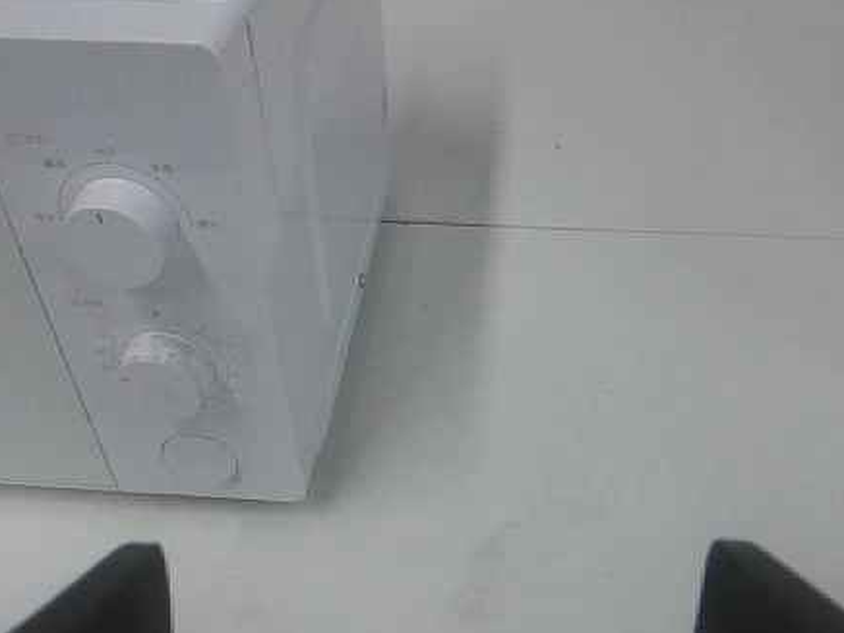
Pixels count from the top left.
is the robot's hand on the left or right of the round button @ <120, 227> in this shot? right
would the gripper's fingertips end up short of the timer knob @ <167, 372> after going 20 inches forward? no
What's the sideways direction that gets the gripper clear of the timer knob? right
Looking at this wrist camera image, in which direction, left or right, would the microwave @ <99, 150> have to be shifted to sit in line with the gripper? right
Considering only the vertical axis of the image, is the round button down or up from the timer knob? up
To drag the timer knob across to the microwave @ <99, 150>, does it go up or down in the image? up
